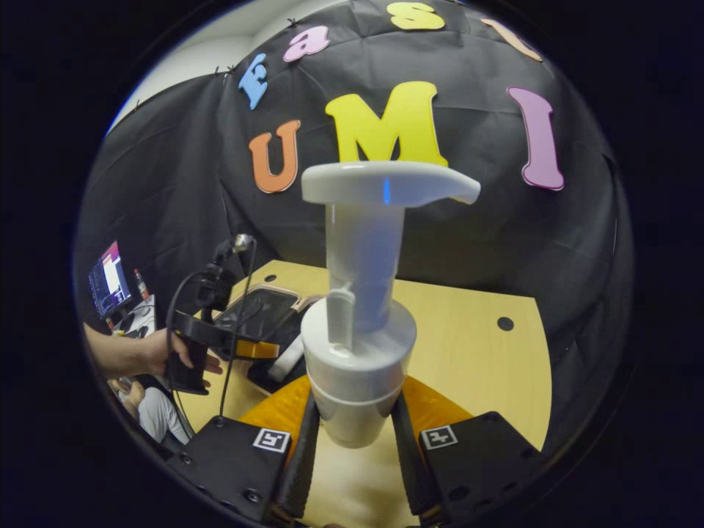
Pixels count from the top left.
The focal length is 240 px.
**Question:** Determine whether point [181, 246] is positioned at a distance of less than 1.7 m from the camera. Answer yes or no.
**Answer:** Yes.

**Question:** Can you tell how far point [488, 444] is from the camera?
**Answer:** Approximately 0.048 m.

**Question:** between point [477, 385] and point [333, 349] which is further from camera
**Answer:** Point [477, 385].

**Question:** Estimate how far from the lens point [364, 196] is.
**Answer:** Approximately 0.054 m.

**Question:** Point [402, 158] is how far from the camera?
**Answer:** Approximately 0.622 m.

**Question:** Please estimate how far point [477, 385] lies from point [488, 444].
**Answer:** Approximately 0.453 m.

**Question:** Point [284, 394] — depth?
**Answer:** Approximately 0.103 m.

